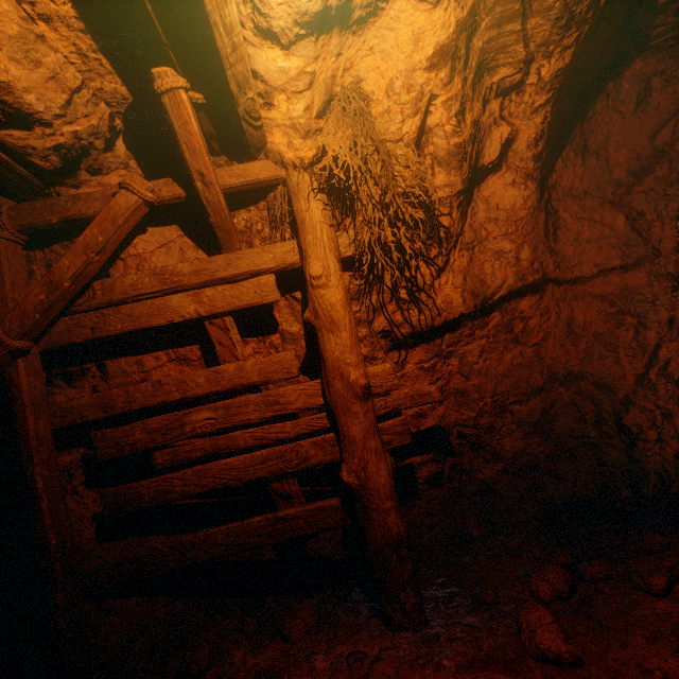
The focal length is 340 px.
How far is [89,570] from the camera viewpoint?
2.76m

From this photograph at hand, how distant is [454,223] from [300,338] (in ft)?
6.23

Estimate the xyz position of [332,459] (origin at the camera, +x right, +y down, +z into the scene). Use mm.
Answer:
(-60, 1050, 2961)

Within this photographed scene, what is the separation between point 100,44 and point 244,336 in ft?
7.74

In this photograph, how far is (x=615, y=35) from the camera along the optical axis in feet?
10.3

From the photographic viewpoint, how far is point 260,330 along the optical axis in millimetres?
3520

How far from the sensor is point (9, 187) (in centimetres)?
277

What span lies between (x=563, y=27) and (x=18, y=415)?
16.8 feet

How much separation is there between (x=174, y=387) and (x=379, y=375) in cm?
179

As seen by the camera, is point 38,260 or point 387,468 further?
point 38,260

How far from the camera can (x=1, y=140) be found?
7.72 feet

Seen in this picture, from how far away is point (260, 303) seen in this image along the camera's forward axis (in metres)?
3.06

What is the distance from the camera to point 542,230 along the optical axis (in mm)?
3656

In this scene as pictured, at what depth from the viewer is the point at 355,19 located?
2379mm

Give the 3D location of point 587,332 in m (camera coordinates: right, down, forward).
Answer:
(2.80, -0.08, 3.83)

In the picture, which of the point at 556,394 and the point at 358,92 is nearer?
the point at 358,92

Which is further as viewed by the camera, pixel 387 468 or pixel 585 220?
pixel 585 220

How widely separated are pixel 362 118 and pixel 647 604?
418cm

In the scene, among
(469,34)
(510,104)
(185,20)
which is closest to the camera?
(185,20)

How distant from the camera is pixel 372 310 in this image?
347 centimetres

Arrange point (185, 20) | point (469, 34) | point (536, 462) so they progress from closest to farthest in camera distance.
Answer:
point (185, 20) < point (469, 34) < point (536, 462)

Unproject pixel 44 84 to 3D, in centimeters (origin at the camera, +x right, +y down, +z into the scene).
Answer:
(-193, -166, 221)

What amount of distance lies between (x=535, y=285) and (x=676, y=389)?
2021 mm
